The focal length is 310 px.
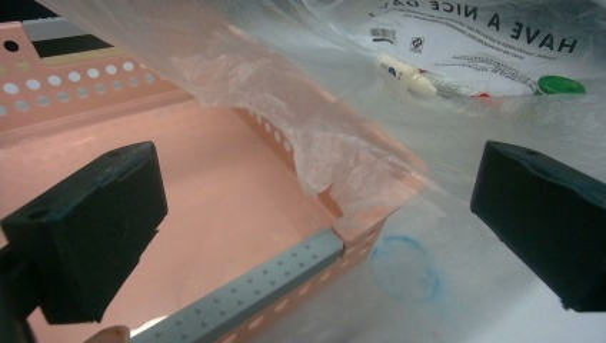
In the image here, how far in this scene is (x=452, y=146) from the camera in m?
0.302

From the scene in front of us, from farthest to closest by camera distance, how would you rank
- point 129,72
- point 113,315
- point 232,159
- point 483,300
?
point 129,72 → point 232,159 → point 483,300 → point 113,315

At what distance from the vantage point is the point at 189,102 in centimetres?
32.5

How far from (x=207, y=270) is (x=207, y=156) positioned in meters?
0.108

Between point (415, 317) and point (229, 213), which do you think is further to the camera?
point (229, 213)

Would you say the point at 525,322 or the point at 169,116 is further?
the point at 169,116

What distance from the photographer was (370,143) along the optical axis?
176 mm

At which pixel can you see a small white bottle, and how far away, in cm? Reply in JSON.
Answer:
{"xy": [406, 75], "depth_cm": 39.9}

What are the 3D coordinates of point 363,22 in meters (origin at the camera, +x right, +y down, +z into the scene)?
(0.086, -0.213, 0.439)

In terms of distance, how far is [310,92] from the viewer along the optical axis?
0.677ft

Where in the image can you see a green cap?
(562, 85)

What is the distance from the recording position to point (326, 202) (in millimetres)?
231

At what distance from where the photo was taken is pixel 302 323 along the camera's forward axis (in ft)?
0.577

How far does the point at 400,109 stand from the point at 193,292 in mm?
274

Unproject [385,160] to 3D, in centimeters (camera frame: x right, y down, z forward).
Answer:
(4.5, -0.6, 16.9)

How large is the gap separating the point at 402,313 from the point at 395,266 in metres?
0.031

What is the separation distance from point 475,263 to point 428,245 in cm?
3.2

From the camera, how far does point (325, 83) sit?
37.0 centimetres

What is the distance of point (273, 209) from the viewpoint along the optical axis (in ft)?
0.756
